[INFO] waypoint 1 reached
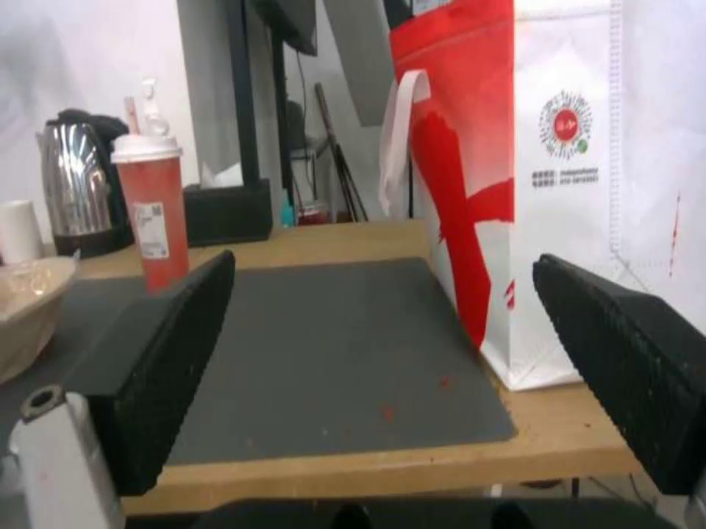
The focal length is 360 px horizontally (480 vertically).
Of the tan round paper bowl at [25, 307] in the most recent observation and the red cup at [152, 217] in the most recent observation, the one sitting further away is the red cup.
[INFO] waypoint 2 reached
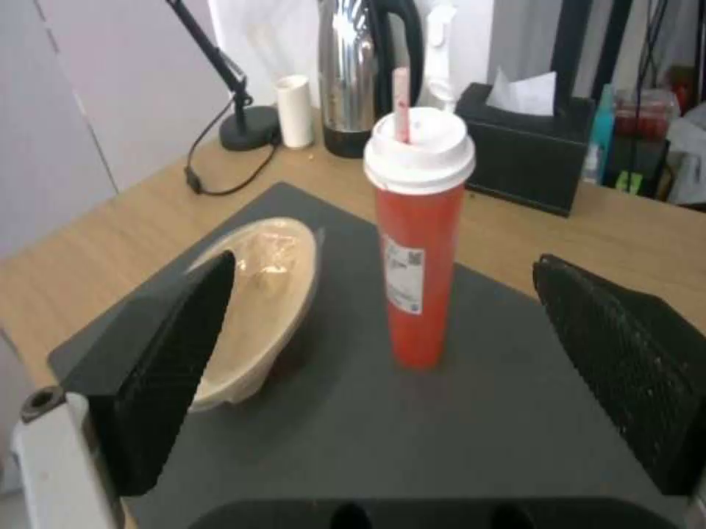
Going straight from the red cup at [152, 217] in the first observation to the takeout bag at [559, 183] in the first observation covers 20 inches.
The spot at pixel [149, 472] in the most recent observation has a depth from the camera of 3 inches.
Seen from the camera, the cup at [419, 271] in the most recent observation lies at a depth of 12 inches.
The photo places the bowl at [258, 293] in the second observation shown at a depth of 17 inches.
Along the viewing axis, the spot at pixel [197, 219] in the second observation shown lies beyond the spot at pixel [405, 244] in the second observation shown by 12 inches.
